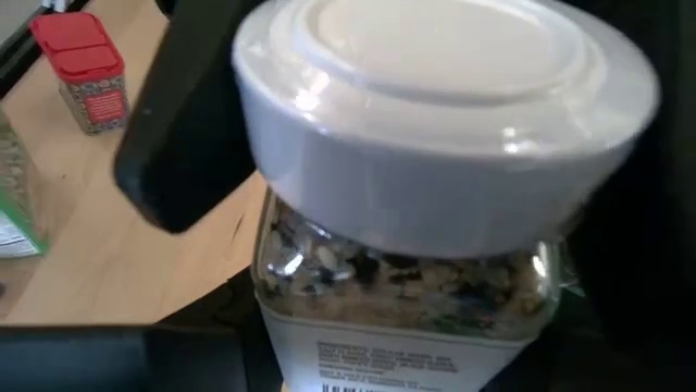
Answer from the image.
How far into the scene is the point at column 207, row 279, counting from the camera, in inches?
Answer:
12.6 inches.
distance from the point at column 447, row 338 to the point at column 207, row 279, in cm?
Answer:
30.3 centimeters.
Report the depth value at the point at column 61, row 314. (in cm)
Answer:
26.9 centimeters.
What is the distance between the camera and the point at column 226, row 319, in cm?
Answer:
6.0 centimeters.
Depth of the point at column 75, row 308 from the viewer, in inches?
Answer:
10.8 inches.
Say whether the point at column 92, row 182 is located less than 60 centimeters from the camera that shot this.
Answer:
Yes.
